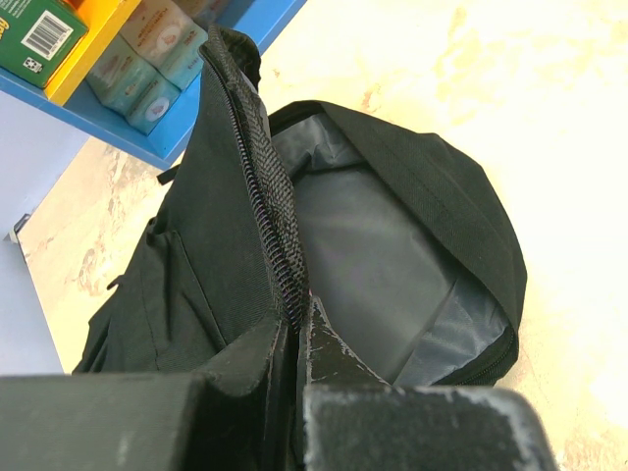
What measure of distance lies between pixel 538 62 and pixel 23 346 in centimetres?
64.1

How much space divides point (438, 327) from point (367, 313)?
0.07 metres

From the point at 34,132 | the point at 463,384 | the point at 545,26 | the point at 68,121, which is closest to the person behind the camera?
the point at 463,384

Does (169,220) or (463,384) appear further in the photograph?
(169,220)

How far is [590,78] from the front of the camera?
27.4 cm

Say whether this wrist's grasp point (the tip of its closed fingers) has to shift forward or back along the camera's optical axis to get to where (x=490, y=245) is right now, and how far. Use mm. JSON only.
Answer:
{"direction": "forward", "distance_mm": 84}

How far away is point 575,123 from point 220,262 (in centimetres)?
27.2

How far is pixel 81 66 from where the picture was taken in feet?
1.11

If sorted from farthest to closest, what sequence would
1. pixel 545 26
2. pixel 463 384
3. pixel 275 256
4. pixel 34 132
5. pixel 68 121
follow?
pixel 34 132
pixel 68 121
pixel 545 26
pixel 463 384
pixel 275 256

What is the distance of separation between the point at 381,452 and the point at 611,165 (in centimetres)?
30.4

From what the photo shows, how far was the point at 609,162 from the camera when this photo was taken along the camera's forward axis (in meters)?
0.26

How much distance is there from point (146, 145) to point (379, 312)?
1.109 feet

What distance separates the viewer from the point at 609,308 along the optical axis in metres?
0.24

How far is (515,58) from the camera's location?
0.991ft

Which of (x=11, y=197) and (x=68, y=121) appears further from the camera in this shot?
(x=11, y=197)

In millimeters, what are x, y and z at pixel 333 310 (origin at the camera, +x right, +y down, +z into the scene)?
(10, 57, 305)

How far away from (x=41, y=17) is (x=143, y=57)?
0.402 ft

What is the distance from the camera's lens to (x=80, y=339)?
458 mm

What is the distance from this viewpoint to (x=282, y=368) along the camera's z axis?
8.0 centimetres

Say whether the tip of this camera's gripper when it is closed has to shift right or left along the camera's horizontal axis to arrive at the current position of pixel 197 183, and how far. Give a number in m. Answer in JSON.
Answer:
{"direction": "left", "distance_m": 0.083}

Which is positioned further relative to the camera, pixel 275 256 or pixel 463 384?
pixel 463 384

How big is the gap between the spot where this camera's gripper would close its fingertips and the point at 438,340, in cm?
12.1

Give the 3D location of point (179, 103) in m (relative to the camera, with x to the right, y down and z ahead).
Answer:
(-0.173, -0.165, 0.464)

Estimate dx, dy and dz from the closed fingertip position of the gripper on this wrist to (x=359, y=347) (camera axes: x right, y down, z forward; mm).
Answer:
(38, 58, 139)

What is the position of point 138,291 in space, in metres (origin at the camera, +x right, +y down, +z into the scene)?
(-0.140, 0.041, 0.294)

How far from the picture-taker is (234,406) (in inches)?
1.64

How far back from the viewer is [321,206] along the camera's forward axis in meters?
0.33
